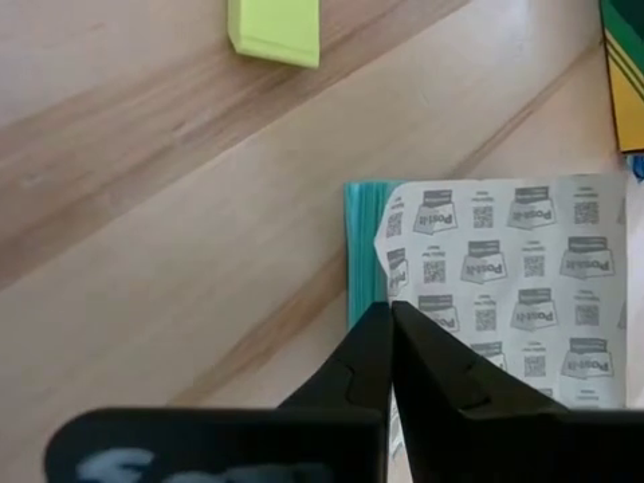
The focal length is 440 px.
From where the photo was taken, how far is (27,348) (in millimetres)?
80

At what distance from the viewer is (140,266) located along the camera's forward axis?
3.49 inches

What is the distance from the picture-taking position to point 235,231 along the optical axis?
99mm

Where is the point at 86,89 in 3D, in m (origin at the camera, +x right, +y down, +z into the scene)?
(-0.043, -0.028, 0.082)

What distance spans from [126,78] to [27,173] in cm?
2.5

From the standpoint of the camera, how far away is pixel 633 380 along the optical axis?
23.1 centimetres

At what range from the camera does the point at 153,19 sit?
0.09 m

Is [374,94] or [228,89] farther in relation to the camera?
[374,94]

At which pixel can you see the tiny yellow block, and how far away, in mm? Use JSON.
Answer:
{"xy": [273, 27], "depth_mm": 95}

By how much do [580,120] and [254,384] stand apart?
0.562 ft

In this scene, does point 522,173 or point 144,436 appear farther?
point 522,173

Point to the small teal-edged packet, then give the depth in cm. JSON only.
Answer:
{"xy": [503, 295], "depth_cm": 12.5}

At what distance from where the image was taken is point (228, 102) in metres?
0.10

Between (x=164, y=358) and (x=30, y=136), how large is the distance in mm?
49

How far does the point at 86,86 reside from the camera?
0.08 metres

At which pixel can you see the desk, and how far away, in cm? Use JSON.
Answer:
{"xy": [90, 255], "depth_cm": 8.4}

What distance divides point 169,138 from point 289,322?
5.0 centimetres

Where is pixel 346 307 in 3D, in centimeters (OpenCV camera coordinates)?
(0.7, 1.8, 11.8)

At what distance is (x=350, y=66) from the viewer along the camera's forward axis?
11.3 centimetres

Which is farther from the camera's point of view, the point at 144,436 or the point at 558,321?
the point at 558,321
